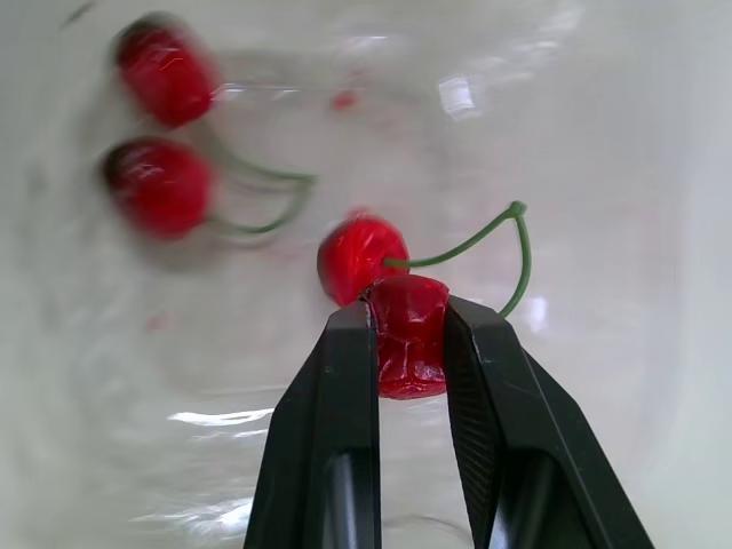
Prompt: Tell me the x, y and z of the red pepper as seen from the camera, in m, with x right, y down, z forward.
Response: 0.008, 0.006, 0.093

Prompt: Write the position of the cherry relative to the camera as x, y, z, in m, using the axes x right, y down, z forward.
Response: -0.059, -0.027, 0.123

